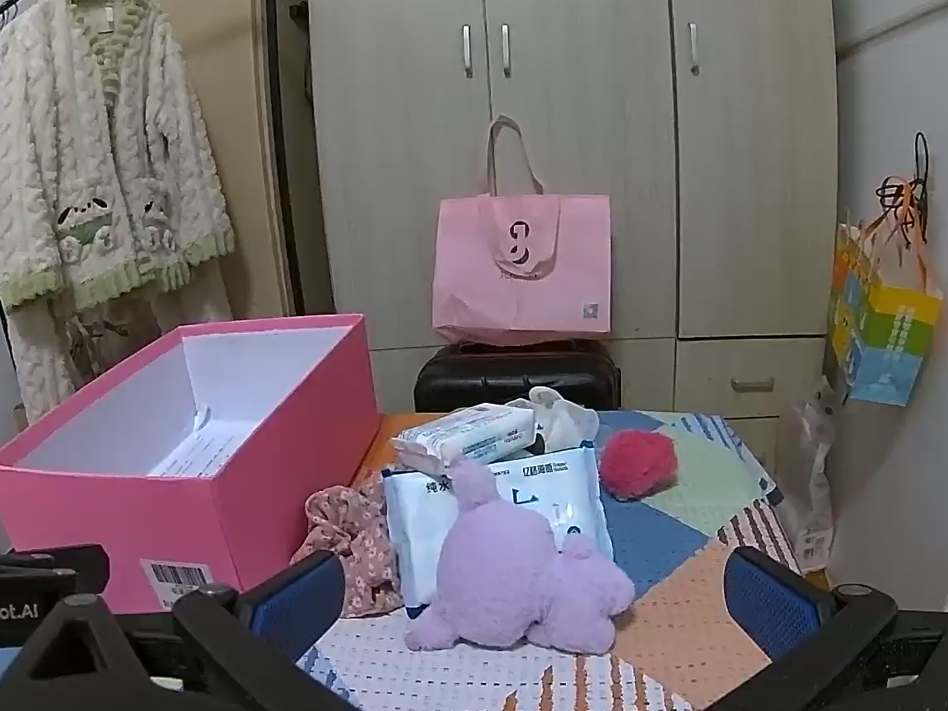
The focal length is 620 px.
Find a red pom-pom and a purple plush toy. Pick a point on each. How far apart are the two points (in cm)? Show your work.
Red pom-pom: pixel (637, 465), depth ≈ 43.3 cm
Purple plush toy: pixel (518, 580), depth ≈ 29.4 cm
Offset in the image plane ≈ 9.4 cm
Depth offset = 43.3 − 29.4 = 13.9 cm
Total distance = √(offset in the image plane² + depth offset²) = √(9.4² + 13.9²) = 16.8 cm
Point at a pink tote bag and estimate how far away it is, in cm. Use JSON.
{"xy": [522, 265], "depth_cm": 106.3}
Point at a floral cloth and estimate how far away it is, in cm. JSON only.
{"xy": [349, 530], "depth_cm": 36.4}
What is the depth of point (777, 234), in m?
1.139
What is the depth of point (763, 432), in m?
1.328
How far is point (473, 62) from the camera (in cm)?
101.4
